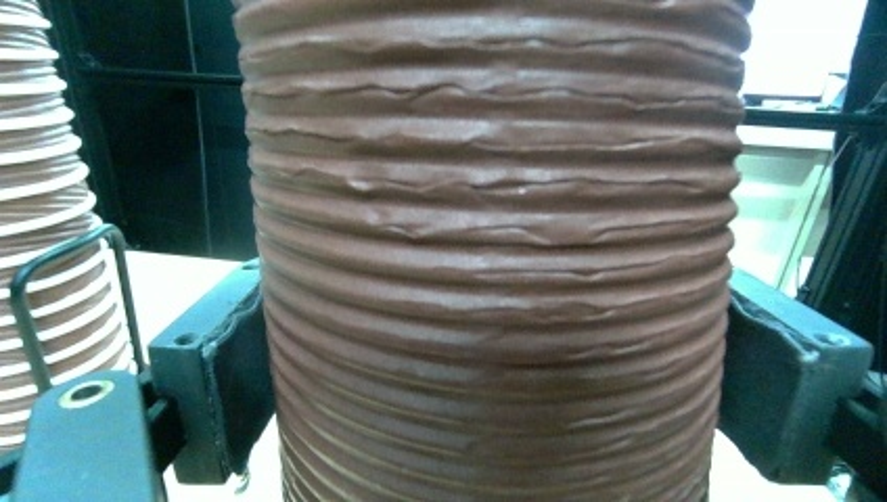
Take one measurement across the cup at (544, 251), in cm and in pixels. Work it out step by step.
Physical size ≈ 6.3 cm
Edges: (260, 251), (726, 251)
Size in the image = 726 - 260 = 466 px
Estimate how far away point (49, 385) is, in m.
0.226
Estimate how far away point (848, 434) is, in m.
0.064
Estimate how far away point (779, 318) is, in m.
0.069
